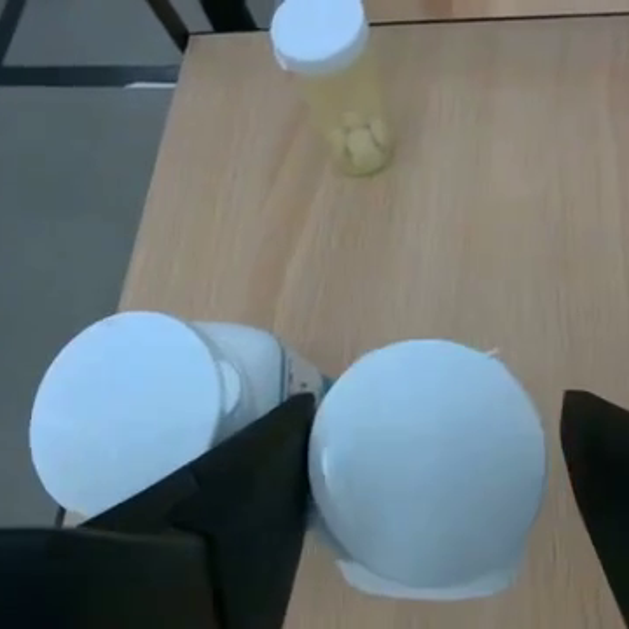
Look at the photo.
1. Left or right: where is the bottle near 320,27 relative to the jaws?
left
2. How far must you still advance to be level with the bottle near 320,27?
~73 mm
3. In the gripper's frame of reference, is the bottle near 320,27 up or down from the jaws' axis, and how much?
up by 78 mm
